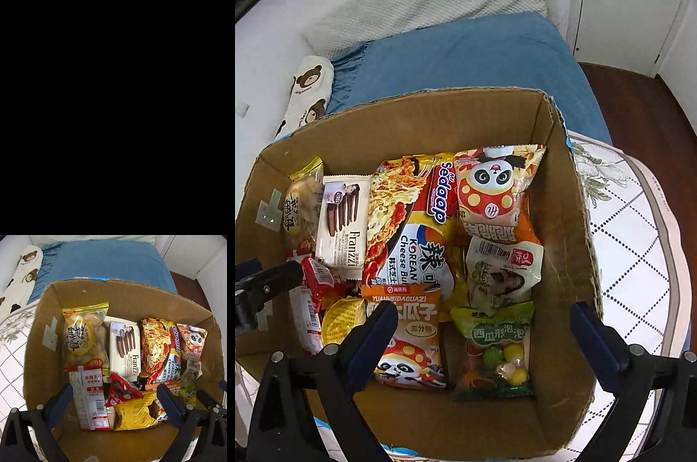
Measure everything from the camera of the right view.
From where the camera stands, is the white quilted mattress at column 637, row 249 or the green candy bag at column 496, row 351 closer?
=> It's the green candy bag.
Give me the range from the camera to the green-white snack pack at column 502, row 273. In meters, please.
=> Roughly 0.18 meters.
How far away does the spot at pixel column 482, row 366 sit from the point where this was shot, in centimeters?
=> About 17 centimeters from the camera.
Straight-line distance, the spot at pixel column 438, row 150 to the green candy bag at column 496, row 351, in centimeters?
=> I get 21 centimeters.
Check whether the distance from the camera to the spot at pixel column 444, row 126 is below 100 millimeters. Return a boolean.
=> False
